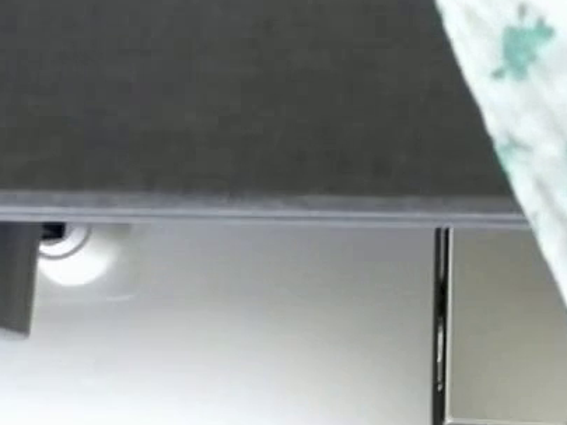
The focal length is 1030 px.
Q: Does the spot at pixel <18, 214> or the spot at pixel <332, 287> sit farther from the camera? Use a full sentence.
A: Seen from the camera, of the spot at pixel <18, 214> and the spot at pixel <332, 287> the further one is the spot at pixel <332, 287>.
Q: Judge whether the spot at pixel <41, 185> lies more than 290 millimetres away from the camera. Answer yes or no.
A: Yes
Q: Tell me the distance between the camera and the spot at pixel <217, 169>. Roughly is fine. Use a full sentence.
A: Looking through the camera, the spot at pixel <217, 169> is about 554 millimetres away.
Q: Between the spot at pixel <167, 80> and the spot at pixel <332, 287>, how far is it? Roughly is fine. Use a full sentence.
A: The 3D distance between the spot at pixel <332, 287> and the spot at pixel <167, 80> comes to 397 millimetres.
Q: If I'm looking through this camera, how far away is the spot at pixel <342, 105>? Roughly is fine. Use a full sentence.
A: From where the picture was taken, the spot at pixel <342, 105> is about 553 millimetres away.
Q: What distance is the spot at pixel <167, 80> from the camera at? Roughly is fine. Use a full sentence.
A: The scene depth at the spot at pixel <167, 80> is 574 millimetres.
Q: What's the range from the camera to the spot at pixel <315, 63>? Roughly is fine. Use a full sentence.
A: Judging by eye, the spot at pixel <315, 63> is 563 millimetres from the camera.
